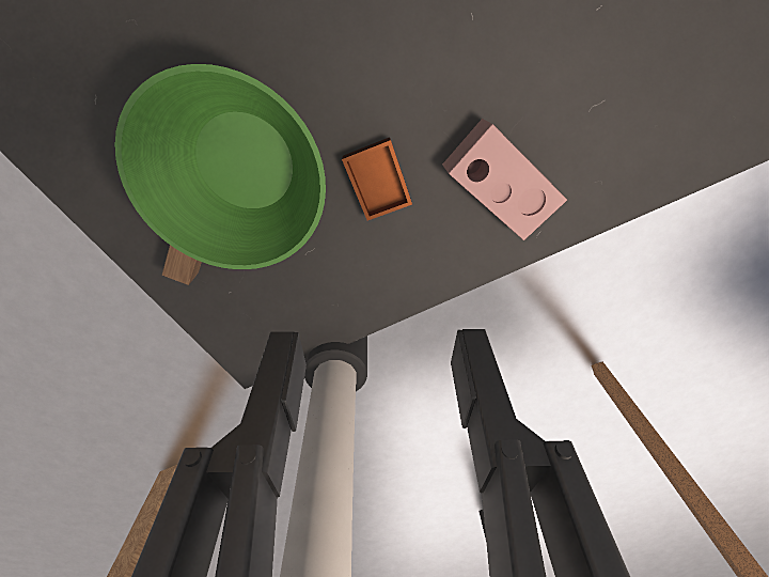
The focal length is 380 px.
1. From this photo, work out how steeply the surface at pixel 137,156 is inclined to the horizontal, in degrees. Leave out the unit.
65
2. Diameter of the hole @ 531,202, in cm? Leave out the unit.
3
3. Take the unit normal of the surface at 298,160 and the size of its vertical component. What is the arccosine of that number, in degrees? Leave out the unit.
58
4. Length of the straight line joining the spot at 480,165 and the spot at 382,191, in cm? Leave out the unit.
11
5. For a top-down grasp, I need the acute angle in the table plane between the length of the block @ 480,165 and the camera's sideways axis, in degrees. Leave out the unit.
39
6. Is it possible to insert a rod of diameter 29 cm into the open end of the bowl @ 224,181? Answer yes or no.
No.
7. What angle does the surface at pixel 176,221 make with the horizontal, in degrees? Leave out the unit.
63
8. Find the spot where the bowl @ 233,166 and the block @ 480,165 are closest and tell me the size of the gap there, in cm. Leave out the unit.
12
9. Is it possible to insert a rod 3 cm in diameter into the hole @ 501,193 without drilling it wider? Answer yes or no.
No.
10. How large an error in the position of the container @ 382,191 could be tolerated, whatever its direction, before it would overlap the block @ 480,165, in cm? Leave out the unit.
4
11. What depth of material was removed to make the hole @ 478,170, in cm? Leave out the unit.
3
